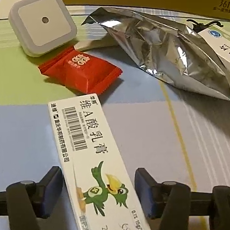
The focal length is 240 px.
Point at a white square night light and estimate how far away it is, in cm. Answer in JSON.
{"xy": [43, 22], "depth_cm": 23.9}
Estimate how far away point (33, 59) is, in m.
0.25
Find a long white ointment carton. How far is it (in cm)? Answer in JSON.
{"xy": [95, 163], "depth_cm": 14.9}
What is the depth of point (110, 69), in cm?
22.2
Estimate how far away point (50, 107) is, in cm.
17.7
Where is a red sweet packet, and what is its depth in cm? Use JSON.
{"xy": [80, 67], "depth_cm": 21.2}
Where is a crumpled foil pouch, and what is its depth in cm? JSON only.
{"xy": [171, 51], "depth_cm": 20.6}
